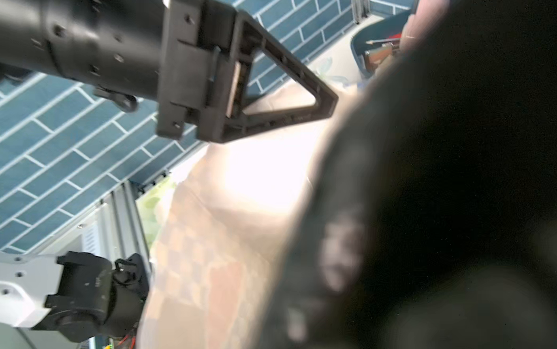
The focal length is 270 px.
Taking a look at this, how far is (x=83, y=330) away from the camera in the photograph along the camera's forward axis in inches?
12.81

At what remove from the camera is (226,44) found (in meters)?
0.132

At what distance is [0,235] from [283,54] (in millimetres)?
695

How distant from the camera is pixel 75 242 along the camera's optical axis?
554 mm

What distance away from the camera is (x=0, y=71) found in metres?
0.145

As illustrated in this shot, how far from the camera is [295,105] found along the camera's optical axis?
0.564ft

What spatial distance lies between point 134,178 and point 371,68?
1.823 ft

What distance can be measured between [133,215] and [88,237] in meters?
0.108

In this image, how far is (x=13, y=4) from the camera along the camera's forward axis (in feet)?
0.380

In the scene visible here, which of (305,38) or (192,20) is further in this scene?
(305,38)

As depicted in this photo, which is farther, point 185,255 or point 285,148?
point 285,148

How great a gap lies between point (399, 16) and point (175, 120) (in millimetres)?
536

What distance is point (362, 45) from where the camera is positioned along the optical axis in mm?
527

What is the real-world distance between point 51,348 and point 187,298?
49.2 cm

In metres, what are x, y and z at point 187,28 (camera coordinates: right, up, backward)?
(-0.042, 0.062, -0.121)

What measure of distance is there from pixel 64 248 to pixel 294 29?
0.675 metres

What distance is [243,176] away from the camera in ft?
0.586

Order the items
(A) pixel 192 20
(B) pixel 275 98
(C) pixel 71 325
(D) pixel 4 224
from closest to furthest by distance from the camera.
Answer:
(A) pixel 192 20 < (B) pixel 275 98 < (C) pixel 71 325 < (D) pixel 4 224

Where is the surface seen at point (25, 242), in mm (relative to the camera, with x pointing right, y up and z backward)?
(-533, -133, -563)

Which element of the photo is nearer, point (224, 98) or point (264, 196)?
point (224, 98)

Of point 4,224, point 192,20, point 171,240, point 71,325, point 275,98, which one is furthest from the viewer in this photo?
point 4,224

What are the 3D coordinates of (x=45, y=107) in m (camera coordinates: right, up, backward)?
(-0.396, 0.107, -0.451)

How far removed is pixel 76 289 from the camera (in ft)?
1.029
